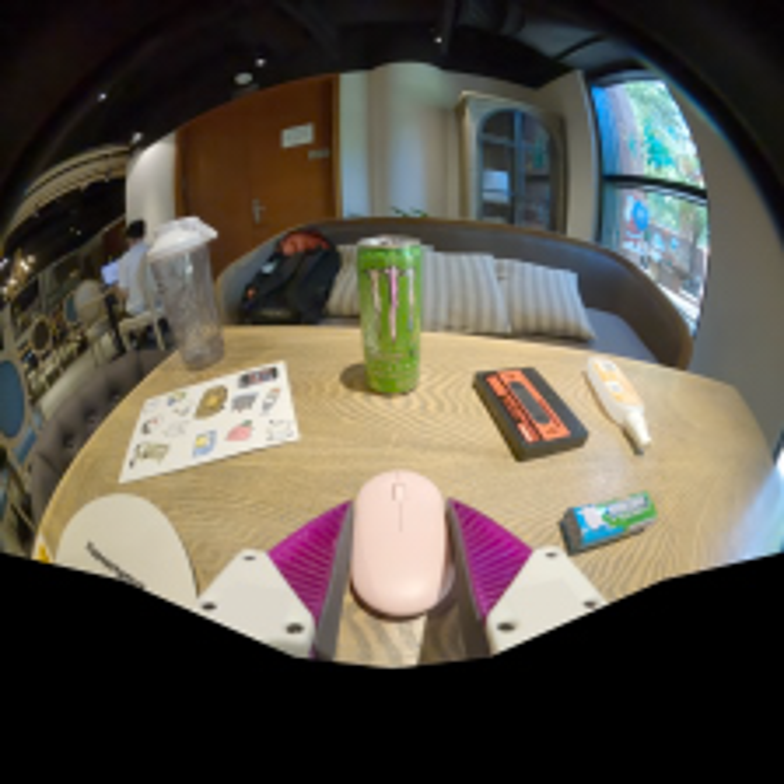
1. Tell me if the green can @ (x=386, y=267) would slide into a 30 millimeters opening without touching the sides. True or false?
False
